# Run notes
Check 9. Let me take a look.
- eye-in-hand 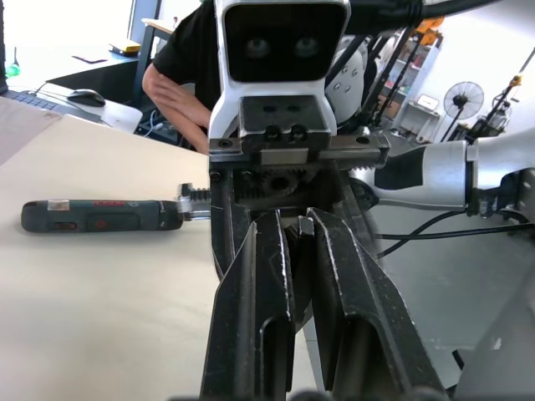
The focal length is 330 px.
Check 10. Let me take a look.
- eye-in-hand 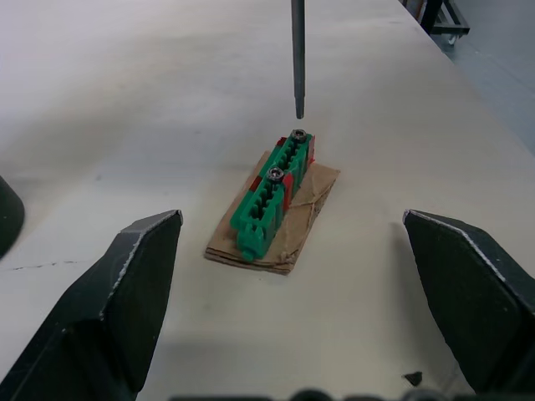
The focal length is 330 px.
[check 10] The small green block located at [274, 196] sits 9.4 cm from the camera.
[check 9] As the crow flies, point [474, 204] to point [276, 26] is 25.6 cm.
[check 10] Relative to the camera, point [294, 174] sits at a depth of 10.3 cm.
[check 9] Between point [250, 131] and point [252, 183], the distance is 2.9 cm.
